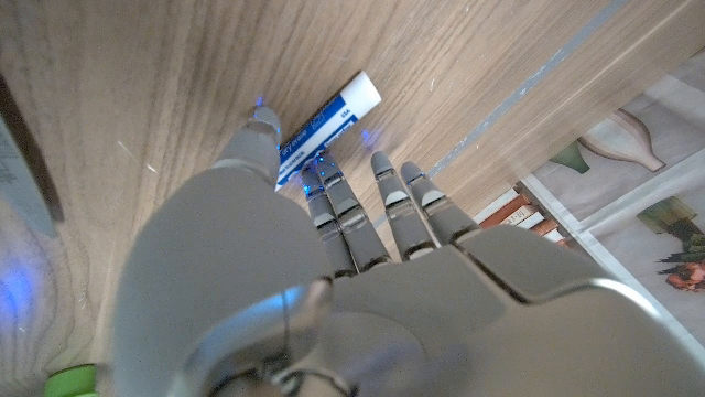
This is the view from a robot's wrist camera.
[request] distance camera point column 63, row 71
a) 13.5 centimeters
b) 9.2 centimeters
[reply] b
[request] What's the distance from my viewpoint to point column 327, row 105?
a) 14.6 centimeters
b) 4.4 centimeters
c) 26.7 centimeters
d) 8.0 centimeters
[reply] a
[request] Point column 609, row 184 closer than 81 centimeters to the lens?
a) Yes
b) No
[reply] a
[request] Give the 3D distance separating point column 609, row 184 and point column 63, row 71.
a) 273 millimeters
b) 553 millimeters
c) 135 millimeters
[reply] b
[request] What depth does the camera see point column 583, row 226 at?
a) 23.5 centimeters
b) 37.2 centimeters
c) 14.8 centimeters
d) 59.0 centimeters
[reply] b
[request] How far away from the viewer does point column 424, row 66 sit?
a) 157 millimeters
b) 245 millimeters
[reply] a
